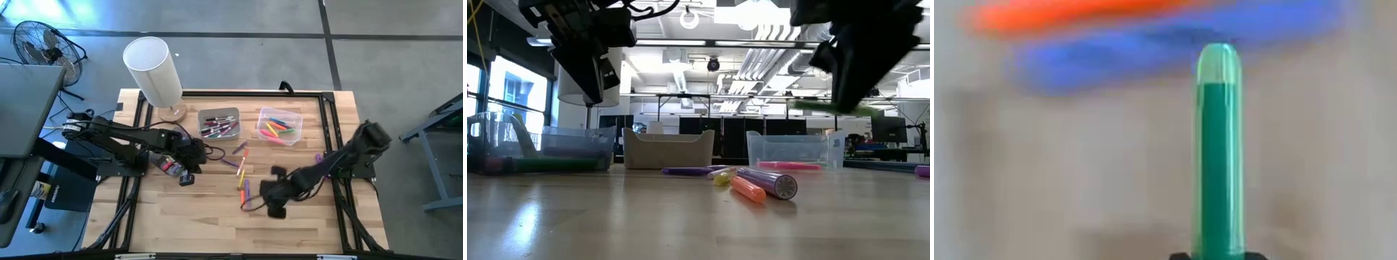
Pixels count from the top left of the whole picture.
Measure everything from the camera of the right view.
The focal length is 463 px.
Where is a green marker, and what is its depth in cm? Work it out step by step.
Position in the image: (1217, 171)
Endpoints: (1194, 240), (1244, 240)
Apparent span = 1244 - 1194 = 50 px
Actual span ≈ 1.0 cm
Distance from the camera = focal length × actual span / apparent span = 463 × 1.0 / 50 = 9.3 cm
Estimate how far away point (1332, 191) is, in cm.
17.9
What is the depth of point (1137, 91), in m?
0.175
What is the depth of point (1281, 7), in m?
0.177
